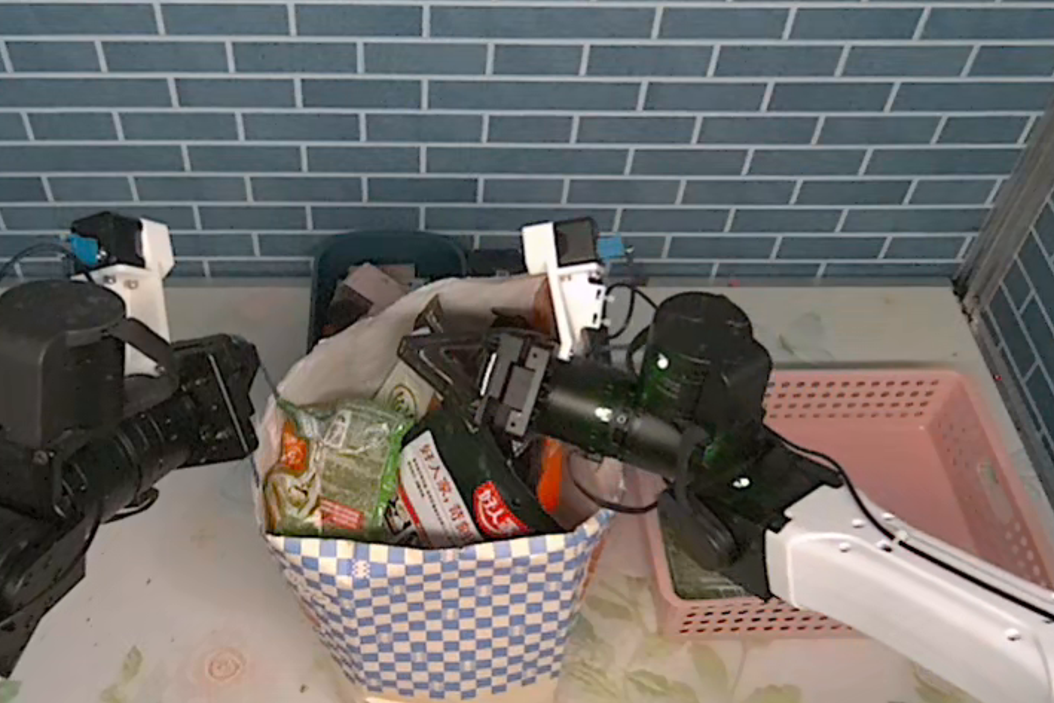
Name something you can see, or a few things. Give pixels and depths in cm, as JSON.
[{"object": "teal plastic bin", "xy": [382, 245], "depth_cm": 120.9}]
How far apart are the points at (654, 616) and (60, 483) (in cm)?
63.7
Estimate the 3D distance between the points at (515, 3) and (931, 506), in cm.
63.6
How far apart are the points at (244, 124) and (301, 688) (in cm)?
56.0
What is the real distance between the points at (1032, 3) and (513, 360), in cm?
69.8
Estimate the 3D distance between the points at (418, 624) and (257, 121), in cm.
57.7
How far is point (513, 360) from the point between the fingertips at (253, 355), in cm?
16.5
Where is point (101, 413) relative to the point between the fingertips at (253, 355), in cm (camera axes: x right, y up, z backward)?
-4.3, -3.1, 18.7
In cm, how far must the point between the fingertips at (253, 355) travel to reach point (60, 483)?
21.9
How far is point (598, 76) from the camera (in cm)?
106.9
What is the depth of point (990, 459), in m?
1.00
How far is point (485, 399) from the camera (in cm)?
68.1
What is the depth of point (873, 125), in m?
1.11
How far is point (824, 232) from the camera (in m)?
1.23
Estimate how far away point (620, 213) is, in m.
1.21
